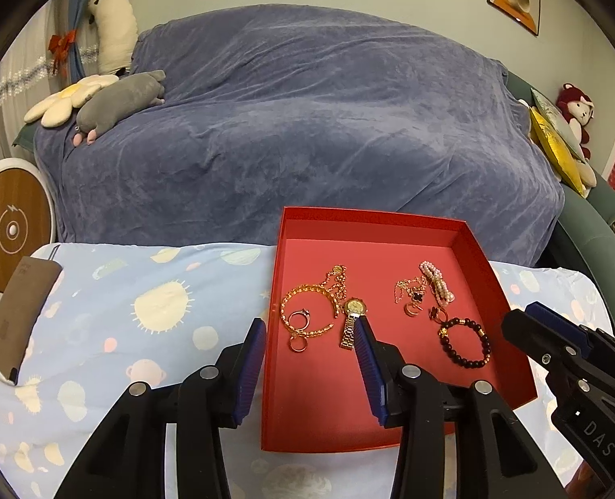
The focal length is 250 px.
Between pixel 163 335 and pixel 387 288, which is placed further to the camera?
pixel 387 288

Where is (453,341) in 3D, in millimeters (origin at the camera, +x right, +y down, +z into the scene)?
(154, 95, 219)

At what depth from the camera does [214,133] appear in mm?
611

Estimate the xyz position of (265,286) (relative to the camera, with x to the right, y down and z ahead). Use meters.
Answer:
(-0.044, 0.038, 0.258)

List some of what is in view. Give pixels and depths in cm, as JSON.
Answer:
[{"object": "gold watch", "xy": [354, 307], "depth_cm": 23.8}, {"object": "red tray", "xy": [472, 244], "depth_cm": 26.6}]

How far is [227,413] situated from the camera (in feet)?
0.197

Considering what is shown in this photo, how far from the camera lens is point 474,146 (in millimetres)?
681

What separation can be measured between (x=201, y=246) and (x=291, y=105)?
0.648 meters

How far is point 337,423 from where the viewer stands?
16.6 centimetres

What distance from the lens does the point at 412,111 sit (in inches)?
31.30

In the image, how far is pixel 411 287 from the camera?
0.268 metres

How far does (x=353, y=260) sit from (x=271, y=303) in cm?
13.1

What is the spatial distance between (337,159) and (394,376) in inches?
24.50

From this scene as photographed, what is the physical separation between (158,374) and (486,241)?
94.3 centimetres

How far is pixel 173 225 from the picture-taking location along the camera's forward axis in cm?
72.8

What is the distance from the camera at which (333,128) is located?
623 mm

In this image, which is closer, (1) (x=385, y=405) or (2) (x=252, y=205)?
(1) (x=385, y=405)
